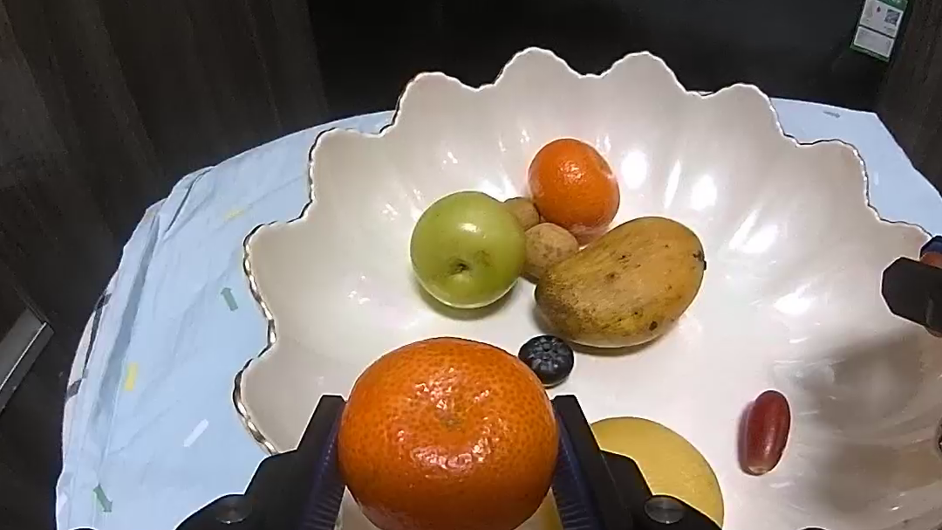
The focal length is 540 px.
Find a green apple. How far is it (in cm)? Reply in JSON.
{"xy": [467, 247], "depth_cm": 20.7}
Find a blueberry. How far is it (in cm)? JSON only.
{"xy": [545, 358], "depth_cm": 20.3}
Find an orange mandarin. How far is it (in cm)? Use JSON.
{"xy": [448, 443], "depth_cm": 9.0}
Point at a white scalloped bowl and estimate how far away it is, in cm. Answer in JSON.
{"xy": [845, 221], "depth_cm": 20.7}
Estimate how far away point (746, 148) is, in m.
0.246
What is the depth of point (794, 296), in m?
0.222
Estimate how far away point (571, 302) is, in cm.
20.3
